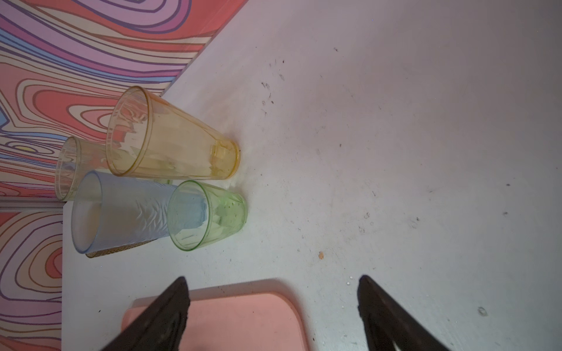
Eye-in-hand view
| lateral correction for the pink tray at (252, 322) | left |
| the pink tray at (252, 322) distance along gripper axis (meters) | 0.080 |
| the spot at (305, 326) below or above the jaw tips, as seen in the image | below |
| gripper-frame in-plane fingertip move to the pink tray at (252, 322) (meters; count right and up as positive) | -0.019, -0.178 |
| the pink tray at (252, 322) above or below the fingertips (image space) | below |
